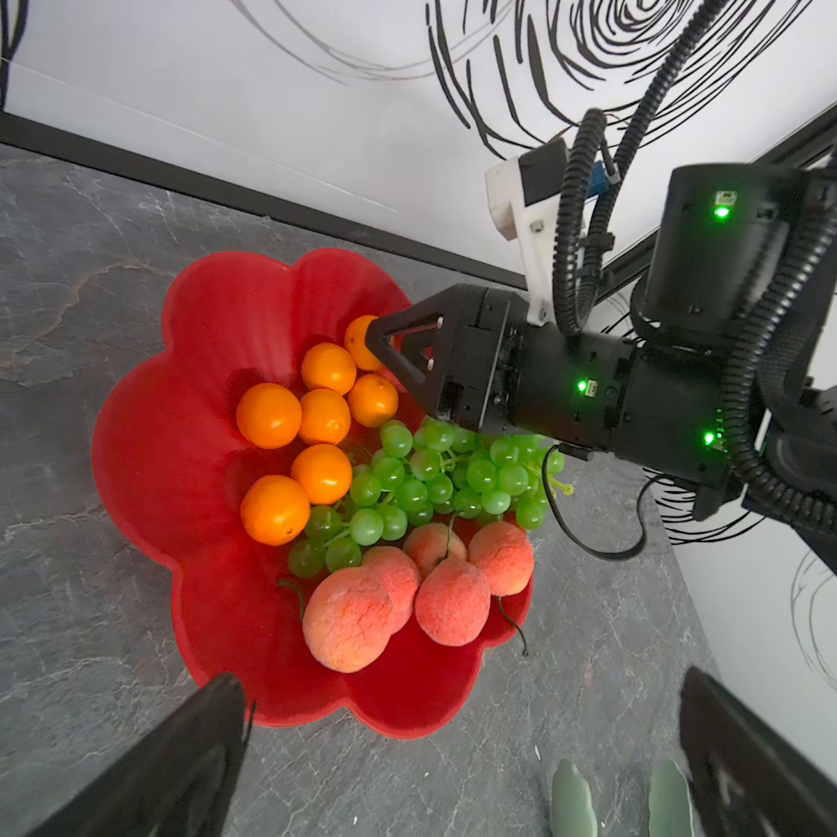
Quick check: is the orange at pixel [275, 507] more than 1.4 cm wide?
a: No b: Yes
b: Yes
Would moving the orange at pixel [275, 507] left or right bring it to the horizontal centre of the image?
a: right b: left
a: right
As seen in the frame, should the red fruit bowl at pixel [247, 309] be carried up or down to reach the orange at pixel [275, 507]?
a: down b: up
a: down
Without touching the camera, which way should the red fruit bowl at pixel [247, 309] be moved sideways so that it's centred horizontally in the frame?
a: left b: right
b: right
